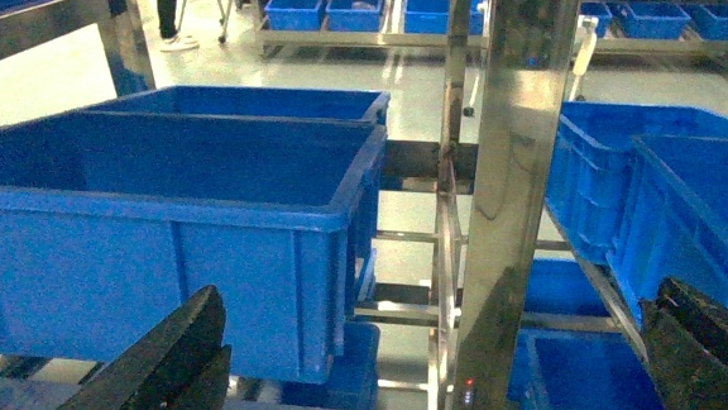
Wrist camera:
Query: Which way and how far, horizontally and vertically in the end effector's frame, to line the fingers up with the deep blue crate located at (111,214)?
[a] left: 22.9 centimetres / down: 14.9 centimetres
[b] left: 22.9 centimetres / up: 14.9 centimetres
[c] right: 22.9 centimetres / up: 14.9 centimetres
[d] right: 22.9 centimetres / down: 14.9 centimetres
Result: [a] left: 22.9 centimetres / down: 14.9 centimetres
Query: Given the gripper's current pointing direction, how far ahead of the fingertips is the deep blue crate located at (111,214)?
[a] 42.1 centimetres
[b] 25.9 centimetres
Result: [b] 25.9 centimetres
